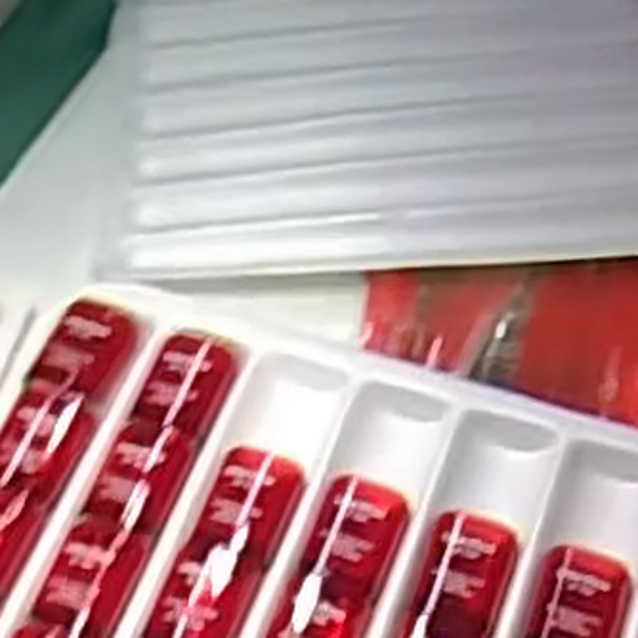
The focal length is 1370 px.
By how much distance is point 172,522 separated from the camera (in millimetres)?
500

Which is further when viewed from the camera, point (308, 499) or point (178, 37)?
point (178, 37)

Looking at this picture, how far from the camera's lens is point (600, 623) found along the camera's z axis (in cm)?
46.0

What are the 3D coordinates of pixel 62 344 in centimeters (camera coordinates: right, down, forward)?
(-9.8, 1.0, 53.6)

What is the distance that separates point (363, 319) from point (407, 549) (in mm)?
127

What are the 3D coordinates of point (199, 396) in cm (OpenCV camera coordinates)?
(-4.5, 3.0, 52.7)

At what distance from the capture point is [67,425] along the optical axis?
0.52 m

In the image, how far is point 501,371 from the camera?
0.55 meters

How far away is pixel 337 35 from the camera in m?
0.64

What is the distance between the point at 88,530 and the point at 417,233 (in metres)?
0.18

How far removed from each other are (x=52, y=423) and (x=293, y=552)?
108mm

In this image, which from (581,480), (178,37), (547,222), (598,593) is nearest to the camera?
(598,593)

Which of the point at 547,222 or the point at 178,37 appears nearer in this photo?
the point at 547,222

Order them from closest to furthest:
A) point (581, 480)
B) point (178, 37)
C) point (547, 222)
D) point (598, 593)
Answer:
point (598, 593) → point (581, 480) → point (547, 222) → point (178, 37)

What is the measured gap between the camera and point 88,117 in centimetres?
63.0

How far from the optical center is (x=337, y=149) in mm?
608

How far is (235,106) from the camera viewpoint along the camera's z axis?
2.071 ft

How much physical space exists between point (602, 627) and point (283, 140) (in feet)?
0.88

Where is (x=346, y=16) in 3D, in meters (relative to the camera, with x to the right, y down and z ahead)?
(0.013, -0.141, 0.654)

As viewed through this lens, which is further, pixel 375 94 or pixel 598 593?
pixel 375 94

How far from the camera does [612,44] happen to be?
2.040 feet

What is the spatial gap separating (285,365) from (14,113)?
0.614 feet

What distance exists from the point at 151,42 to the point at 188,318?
0.16 metres
